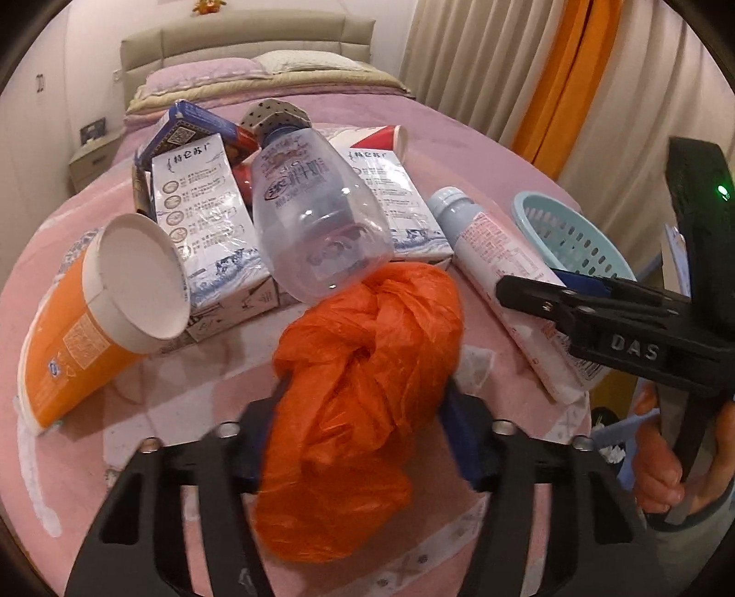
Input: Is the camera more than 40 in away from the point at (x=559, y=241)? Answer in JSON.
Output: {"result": false}
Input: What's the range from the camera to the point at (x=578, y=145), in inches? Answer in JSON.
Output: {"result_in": 46.6}
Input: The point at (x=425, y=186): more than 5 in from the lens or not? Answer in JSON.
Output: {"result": true}
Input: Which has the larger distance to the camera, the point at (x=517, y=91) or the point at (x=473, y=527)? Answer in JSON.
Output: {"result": "point at (x=517, y=91)"}
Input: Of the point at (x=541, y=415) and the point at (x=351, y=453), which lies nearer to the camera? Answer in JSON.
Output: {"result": "point at (x=351, y=453)"}
